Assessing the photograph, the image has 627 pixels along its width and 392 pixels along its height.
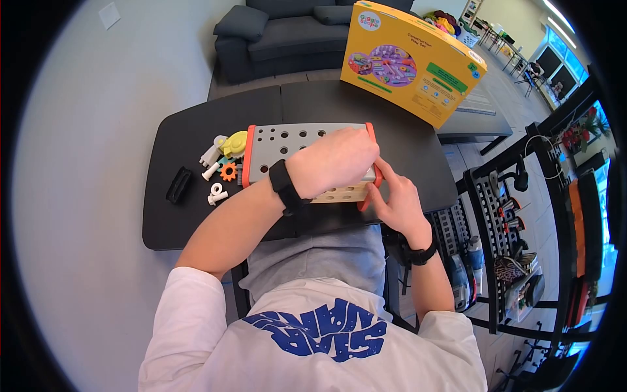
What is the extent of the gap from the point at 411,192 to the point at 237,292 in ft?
1.954

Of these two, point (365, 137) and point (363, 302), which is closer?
point (365, 137)

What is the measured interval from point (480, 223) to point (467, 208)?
1.680ft

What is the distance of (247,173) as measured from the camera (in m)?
0.326

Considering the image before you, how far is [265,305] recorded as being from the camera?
361 mm

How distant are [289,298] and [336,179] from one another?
0.267 m

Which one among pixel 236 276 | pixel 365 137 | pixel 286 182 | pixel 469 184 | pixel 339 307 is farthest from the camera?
pixel 469 184

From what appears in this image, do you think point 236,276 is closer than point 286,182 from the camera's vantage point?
No

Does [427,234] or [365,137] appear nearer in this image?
[365,137]

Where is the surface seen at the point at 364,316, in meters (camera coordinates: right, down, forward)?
(0.074, 0.187, 0.276)

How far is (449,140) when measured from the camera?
43.26 inches

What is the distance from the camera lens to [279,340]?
210mm

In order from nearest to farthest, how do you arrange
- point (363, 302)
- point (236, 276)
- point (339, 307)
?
point (339, 307)
point (363, 302)
point (236, 276)

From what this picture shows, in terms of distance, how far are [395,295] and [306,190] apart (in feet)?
1.895

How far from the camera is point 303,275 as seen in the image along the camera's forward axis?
18.02 inches

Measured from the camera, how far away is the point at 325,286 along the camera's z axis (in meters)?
0.391

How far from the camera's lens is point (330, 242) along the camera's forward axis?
49.5 centimetres

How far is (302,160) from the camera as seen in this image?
229mm

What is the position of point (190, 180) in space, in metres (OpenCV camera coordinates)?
(-0.349, -0.052, 0.466)

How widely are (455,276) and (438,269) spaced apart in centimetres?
97.8

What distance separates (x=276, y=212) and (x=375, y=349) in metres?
0.228

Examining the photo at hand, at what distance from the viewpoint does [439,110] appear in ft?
1.685

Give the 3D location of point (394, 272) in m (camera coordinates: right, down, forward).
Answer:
(0.256, 0.245, 0.605)
